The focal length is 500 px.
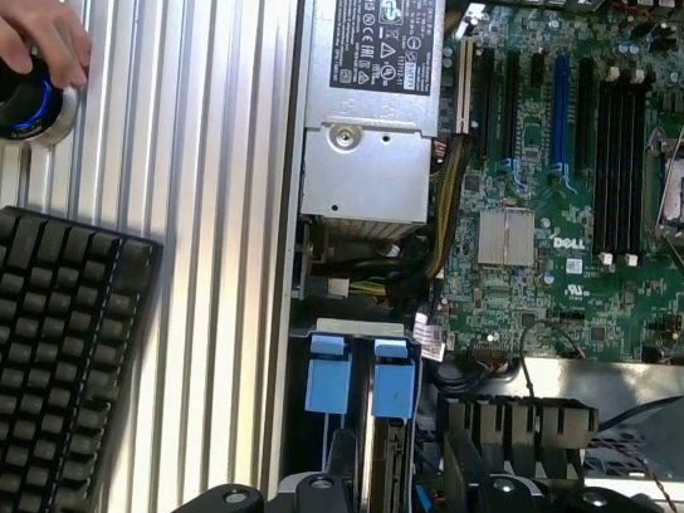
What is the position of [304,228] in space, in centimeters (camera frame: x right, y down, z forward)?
(-1.9, -1.5, 26.2)

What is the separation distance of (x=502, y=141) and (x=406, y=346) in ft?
0.709

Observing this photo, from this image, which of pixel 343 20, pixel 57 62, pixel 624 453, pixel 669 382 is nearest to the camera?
pixel 343 20

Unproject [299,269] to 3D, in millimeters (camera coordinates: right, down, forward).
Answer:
(-22, 7, 261)

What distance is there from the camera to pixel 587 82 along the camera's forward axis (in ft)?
1.257

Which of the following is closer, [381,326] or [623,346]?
[381,326]

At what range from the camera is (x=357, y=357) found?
265mm

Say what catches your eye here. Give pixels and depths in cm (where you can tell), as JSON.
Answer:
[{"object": "bright blue clips", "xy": [391, 386], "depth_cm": 24.6}, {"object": "blue ring", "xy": [11, 102]}, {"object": "black keyboard", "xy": [49, 375], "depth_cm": 36.5}]

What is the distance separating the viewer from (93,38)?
412 millimetres

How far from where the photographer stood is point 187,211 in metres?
0.409

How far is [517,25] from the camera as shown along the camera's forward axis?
15.39 inches

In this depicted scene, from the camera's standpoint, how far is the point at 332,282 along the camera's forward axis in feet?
0.987

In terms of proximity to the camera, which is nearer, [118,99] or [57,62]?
[57,62]

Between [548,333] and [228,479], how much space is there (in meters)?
0.283

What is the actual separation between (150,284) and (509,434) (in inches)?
11.17

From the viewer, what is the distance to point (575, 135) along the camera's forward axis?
0.387 meters

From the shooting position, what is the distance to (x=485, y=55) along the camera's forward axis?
38.6 cm

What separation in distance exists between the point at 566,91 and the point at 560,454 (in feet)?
0.891
